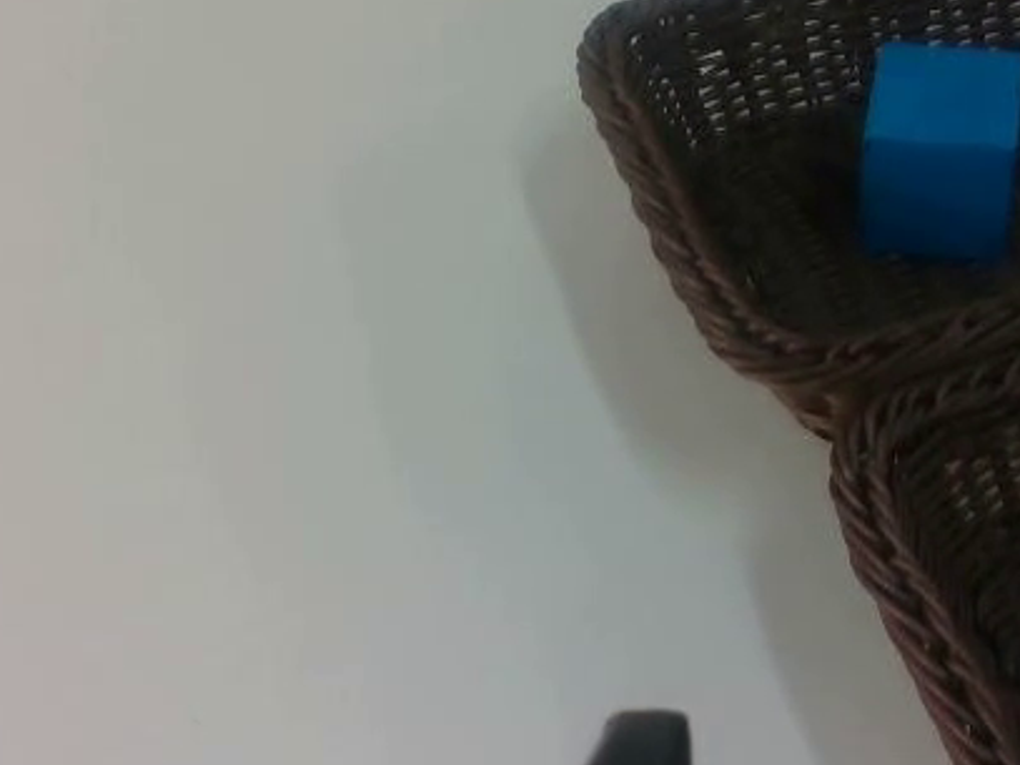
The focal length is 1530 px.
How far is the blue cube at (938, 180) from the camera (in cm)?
50.5
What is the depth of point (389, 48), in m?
0.637
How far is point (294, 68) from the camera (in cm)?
63.0
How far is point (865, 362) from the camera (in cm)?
42.7
